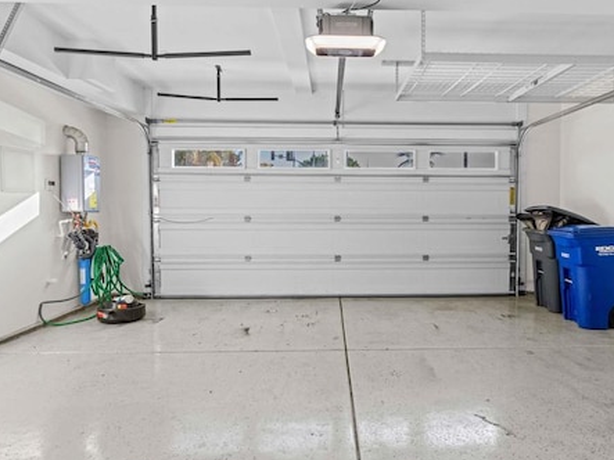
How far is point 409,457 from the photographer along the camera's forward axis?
215 cm

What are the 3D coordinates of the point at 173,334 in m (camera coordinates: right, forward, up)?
(-1.25, 4.43, -1.00)

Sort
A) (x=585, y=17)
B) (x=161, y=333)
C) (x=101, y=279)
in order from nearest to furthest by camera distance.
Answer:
1. (x=585, y=17)
2. (x=161, y=333)
3. (x=101, y=279)

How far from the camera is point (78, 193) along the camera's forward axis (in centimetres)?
510

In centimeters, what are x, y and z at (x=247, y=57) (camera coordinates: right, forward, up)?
(-59, 457, 175)

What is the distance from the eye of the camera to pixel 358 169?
19.2 ft

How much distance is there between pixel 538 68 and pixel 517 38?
1.08 feet

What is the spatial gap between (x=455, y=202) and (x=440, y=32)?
2.63 meters

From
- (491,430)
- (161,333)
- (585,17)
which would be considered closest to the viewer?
(491,430)

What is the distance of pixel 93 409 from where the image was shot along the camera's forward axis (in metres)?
2.84

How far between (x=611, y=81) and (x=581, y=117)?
1043 millimetres

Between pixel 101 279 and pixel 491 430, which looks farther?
pixel 101 279

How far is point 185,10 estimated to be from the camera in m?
3.47

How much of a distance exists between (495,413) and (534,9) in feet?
7.75

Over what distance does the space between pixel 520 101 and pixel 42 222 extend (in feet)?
16.6

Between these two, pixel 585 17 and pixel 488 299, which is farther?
pixel 488 299

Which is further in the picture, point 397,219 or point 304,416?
point 397,219

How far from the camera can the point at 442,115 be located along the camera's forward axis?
18.9 ft

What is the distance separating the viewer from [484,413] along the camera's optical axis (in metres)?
2.56

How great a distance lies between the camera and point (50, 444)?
2456 millimetres

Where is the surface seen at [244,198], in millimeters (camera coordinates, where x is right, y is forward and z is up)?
(-800, 5969, 415)

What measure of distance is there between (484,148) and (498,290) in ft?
6.30

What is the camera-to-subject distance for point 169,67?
5038 mm
